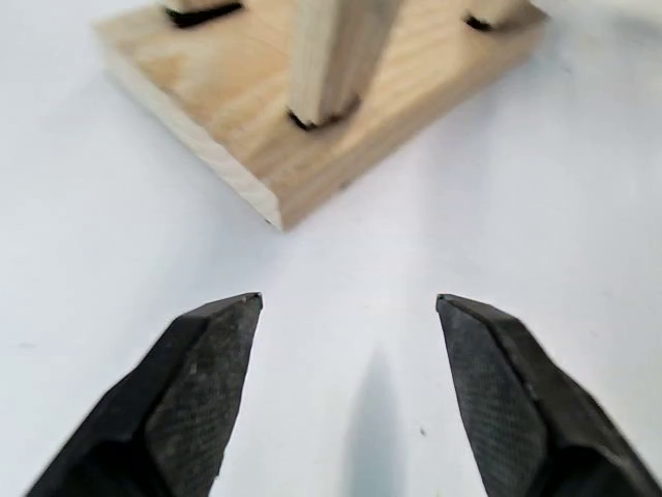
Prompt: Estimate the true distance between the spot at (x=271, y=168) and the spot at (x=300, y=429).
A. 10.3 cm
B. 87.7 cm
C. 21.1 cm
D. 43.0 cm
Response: A. 10.3 cm

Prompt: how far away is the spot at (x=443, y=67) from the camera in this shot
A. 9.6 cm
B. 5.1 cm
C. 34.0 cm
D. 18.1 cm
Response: D. 18.1 cm

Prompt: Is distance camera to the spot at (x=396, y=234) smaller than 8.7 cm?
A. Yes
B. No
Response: B. No

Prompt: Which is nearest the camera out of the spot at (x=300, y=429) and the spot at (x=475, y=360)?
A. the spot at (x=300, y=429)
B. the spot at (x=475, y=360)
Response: B. the spot at (x=475, y=360)

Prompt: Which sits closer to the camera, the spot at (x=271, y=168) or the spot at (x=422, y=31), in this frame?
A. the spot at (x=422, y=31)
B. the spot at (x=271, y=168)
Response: B. the spot at (x=271, y=168)

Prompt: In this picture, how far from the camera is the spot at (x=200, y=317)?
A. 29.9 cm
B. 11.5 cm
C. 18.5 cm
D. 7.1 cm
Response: D. 7.1 cm

